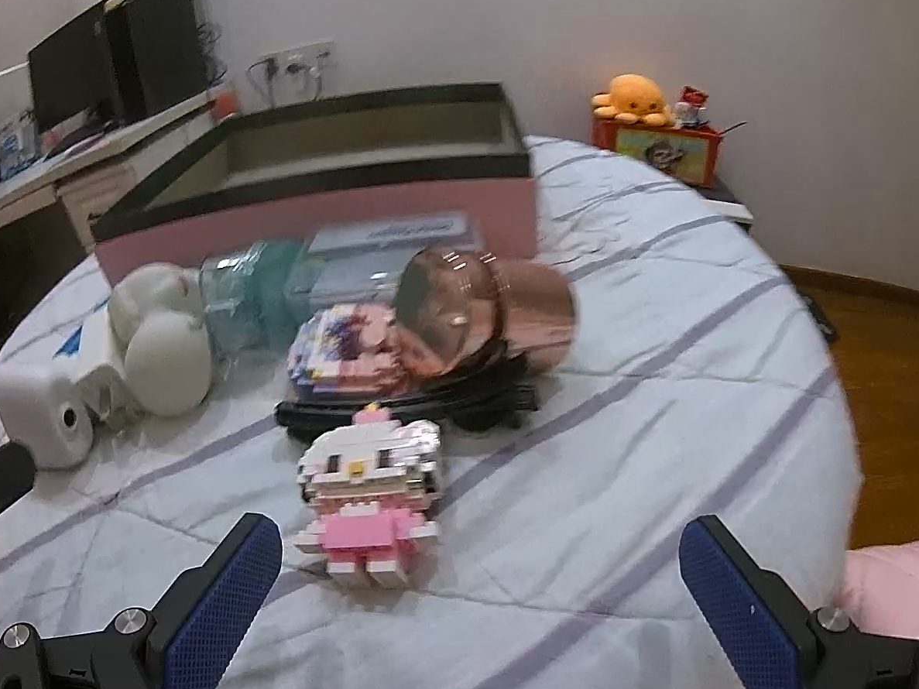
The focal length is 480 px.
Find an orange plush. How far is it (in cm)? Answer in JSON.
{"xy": [634, 101], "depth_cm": 97.5}
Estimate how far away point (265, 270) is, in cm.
18.9
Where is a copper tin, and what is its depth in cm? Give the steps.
Position in the image: (445, 293)
Endpoints: (439, 247), (455, 367)
Span in pixels = √((455 - 439)² + (367 - 247)²) = 121 px
Actual span ≈ 3.9 cm
Depth = focal length × actual span / span in pixels = 480 × 3.9 / 121 = 15.5 cm
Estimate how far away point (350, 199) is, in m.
0.223
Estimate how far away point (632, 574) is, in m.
0.126
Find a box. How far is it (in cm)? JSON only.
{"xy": [230, 166], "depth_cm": 39.5}
